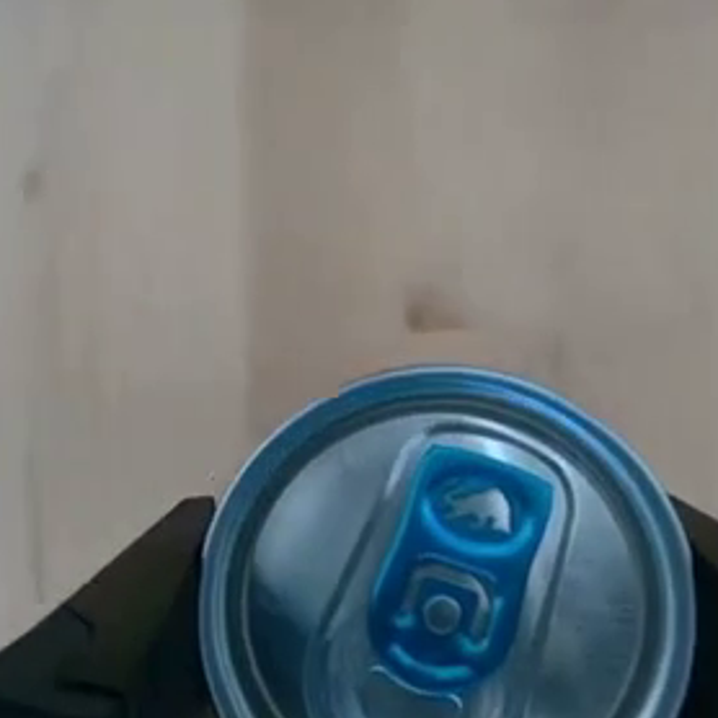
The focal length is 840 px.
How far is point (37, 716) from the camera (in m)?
0.06
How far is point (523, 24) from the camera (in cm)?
24.1
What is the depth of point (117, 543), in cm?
26.3
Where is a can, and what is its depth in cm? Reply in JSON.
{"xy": [450, 584], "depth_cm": 9.4}
